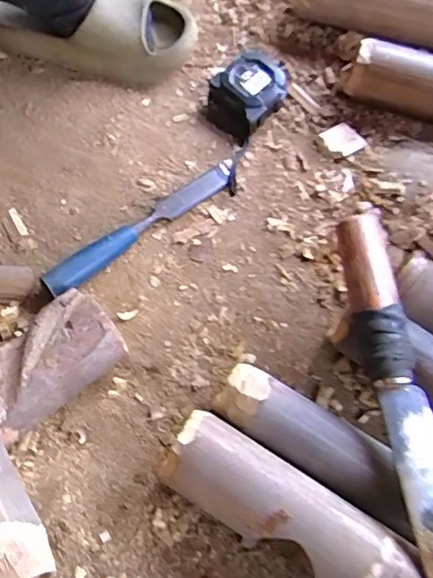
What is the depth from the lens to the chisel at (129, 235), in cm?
50.0
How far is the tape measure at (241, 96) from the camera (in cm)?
54.9
